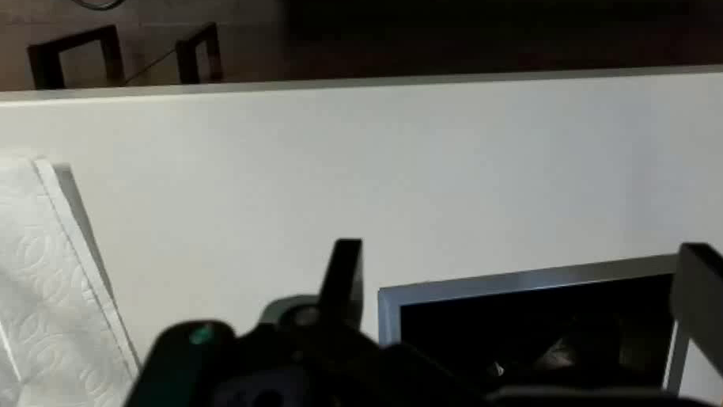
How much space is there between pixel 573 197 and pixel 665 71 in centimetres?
10.3

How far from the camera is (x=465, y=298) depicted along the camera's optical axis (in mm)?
434

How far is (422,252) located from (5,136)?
0.260 m

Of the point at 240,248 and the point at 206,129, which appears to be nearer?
the point at 206,129

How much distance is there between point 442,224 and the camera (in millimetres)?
398

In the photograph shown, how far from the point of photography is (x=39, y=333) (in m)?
0.387

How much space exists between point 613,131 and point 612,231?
0.080 meters

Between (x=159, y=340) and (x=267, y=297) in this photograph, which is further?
(x=267, y=297)

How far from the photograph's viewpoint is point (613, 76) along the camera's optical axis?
36.8 cm

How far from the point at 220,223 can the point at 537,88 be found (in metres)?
0.220

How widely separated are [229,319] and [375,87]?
18.8 cm

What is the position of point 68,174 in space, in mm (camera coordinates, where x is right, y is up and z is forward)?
(-170, 17, 354)

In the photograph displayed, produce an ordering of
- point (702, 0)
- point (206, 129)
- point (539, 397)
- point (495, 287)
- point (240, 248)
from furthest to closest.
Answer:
point (702, 0) → point (495, 287) → point (240, 248) → point (206, 129) → point (539, 397)

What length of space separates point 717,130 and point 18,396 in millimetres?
507

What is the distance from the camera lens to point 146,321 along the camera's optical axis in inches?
15.68

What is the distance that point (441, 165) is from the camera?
0.378 metres

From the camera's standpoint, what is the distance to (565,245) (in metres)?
0.418

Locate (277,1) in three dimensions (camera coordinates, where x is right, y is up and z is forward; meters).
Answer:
(-0.149, 0.362, 1.053)

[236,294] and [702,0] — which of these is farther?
[702,0]

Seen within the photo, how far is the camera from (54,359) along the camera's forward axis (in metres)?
0.396

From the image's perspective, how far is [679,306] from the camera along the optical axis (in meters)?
0.151

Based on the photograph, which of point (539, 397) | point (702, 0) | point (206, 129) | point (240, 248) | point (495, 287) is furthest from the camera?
point (702, 0)

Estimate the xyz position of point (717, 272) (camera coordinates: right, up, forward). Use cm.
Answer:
(8.5, -1.6, 13.2)
